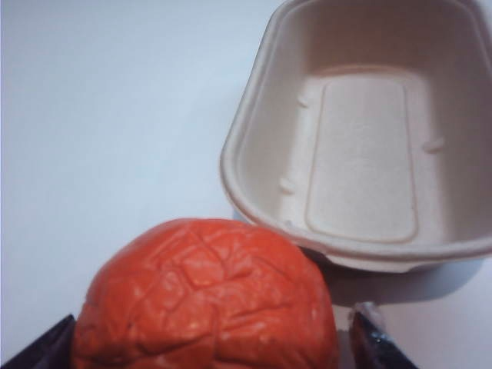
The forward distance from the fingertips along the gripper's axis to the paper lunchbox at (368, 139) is 119 mm.
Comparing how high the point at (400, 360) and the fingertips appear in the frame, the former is lower.
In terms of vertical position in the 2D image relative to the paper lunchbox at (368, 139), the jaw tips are further down.
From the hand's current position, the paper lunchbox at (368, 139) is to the right.
